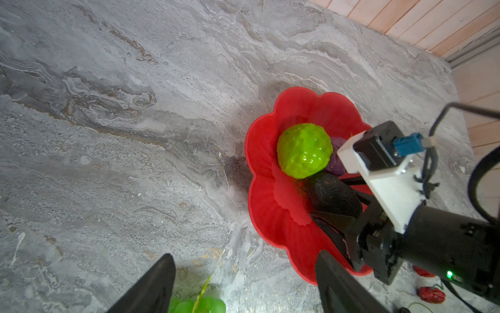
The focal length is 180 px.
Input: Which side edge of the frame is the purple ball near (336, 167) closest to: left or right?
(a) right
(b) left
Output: a
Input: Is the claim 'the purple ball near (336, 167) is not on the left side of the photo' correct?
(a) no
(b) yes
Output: b
